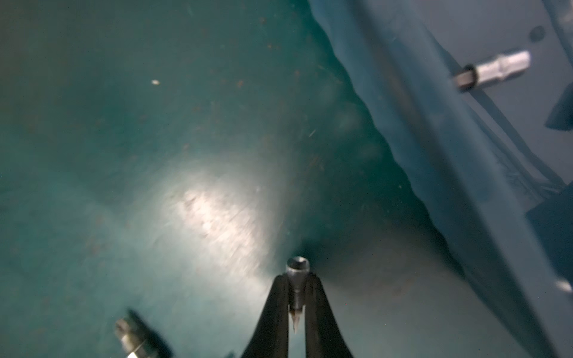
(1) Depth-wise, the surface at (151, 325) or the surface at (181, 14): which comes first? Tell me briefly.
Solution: Closer: the surface at (181, 14)
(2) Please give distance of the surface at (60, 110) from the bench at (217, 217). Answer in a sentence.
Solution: My estimate is 9.7 centimetres.
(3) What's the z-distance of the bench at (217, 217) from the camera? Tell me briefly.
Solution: Approximately 10.9 centimetres.
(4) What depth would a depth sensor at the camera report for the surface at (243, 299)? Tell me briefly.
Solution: Roughly 11.5 centimetres.
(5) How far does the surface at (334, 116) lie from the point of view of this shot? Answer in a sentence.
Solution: I'd say 9.9 centimetres.
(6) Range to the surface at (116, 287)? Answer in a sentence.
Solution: Its depth is about 11.8 centimetres.
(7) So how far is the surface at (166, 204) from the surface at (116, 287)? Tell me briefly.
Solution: roughly 5.8 centimetres
